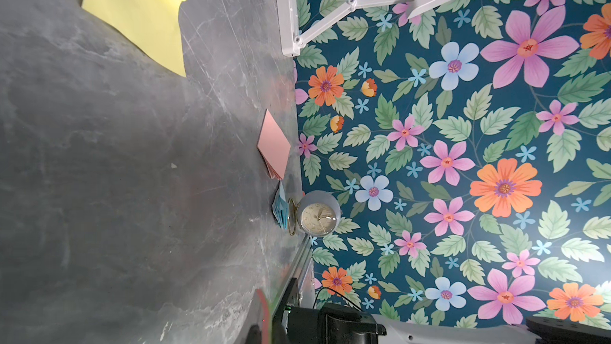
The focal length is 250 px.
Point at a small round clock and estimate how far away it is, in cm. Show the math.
Pixel: (318, 210)
Edge pixels: (306, 232), (325, 191)
Span in pixels = √((325 - 306)² + (232 - 191)²) = 45 px
True span ≈ 8.8 cm
Distance from the camera = focal length × true span / span in pixels = 250 × 8.8 / 45 = 48.9 cm
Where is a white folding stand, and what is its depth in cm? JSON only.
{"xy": [420, 2], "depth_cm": 38.6}
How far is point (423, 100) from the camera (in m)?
0.56
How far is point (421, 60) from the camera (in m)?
0.54
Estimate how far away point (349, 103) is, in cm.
60.5
